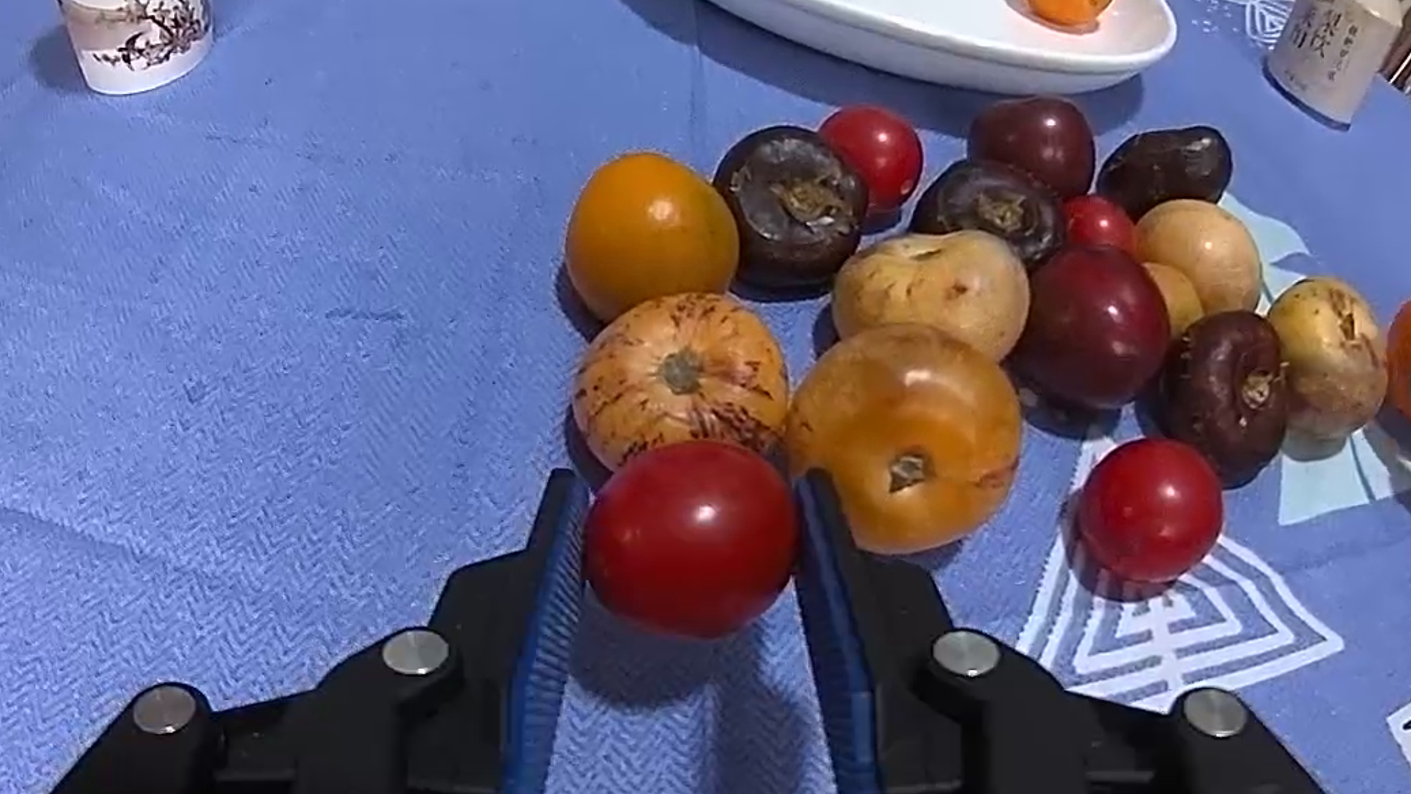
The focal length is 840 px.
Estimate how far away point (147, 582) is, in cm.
12.9
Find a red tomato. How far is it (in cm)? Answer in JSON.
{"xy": [693, 535], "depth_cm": 10.4}
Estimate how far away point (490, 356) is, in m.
0.182
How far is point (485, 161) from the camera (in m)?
0.230
